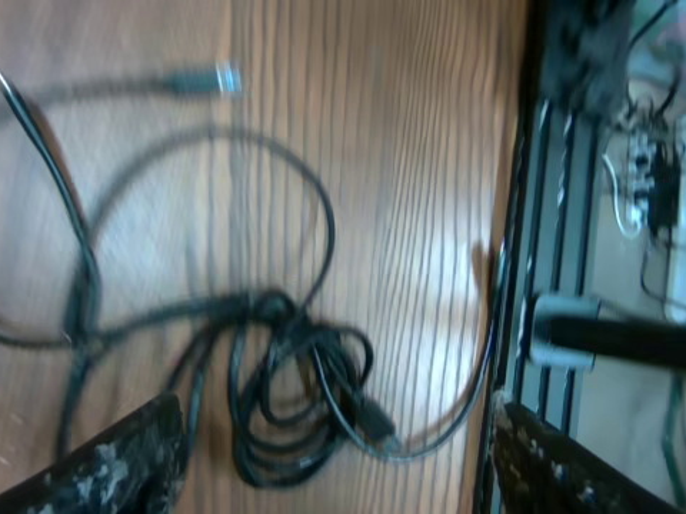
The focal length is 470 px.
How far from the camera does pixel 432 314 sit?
302 millimetres

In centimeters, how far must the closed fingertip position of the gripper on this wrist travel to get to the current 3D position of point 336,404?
18.2

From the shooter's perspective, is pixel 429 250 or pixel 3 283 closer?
pixel 3 283

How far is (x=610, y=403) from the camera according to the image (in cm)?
138.1

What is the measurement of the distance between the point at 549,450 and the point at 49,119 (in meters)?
0.277

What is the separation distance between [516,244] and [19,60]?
0.307 meters

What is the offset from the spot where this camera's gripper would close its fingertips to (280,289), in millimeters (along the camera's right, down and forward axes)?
(-37, -15, 181)

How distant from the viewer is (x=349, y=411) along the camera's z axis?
273mm

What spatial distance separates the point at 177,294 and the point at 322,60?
0.166m

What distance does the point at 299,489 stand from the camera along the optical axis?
274mm

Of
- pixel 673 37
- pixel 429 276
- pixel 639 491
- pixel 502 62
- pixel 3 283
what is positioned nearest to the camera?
pixel 639 491

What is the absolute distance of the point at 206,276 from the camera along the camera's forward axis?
0.265 m

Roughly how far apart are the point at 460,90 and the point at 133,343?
0.259 metres

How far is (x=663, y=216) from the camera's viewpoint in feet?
4.652

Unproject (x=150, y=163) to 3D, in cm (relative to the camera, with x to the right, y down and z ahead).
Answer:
(-10.7, -5.2, 26.0)

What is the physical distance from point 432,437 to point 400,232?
5.29 inches

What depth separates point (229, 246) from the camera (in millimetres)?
269

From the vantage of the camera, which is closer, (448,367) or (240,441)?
(240,441)

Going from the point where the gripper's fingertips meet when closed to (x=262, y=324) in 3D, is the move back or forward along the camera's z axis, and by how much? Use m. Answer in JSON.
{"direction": "forward", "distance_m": 0.177}

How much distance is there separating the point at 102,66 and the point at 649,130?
1622 mm

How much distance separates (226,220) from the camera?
0.884ft

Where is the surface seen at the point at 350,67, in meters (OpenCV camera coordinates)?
(0.005, -0.120, 0.293)

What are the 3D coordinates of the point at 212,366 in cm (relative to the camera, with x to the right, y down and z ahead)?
(-7.4, 6.2, 26.4)

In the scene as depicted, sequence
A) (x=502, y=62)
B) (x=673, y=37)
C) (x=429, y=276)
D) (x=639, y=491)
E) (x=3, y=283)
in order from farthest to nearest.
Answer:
1. (x=673, y=37)
2. (x=502, y=62)
3. (x=429, y=276)
4. (x=3, y=283)
5. (x=639, y=491)

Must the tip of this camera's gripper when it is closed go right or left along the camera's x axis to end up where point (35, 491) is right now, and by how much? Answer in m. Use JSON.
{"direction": "left", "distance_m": 0.038}

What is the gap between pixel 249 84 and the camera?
0.276m

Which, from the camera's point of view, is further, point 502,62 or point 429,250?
point 502,62
